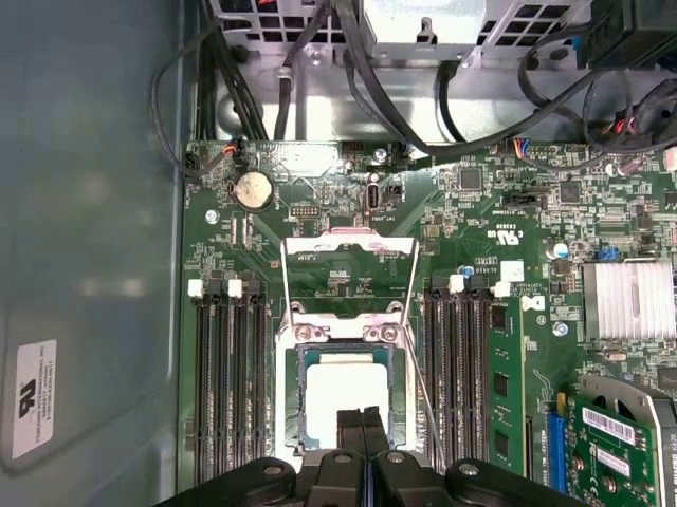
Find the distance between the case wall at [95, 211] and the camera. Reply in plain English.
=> Depth: 15.0 centimetres.
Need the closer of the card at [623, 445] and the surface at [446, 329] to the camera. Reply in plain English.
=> The card at [623, 445] is nearer the lens.
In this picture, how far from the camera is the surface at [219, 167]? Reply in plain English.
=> The camera is 23.7 centimetres from the surface at [219, 167].
